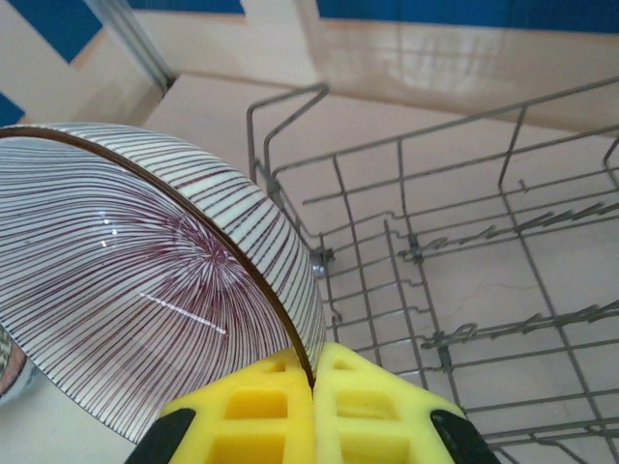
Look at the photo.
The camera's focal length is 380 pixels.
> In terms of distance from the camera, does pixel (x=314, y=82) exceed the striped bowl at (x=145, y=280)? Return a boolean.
True
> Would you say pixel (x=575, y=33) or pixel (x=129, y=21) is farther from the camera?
Pixel (x=129, y=21).
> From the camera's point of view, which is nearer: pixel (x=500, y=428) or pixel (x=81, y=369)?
Pixel (x=81, y=369).
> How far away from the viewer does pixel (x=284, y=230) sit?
About 9 cm.
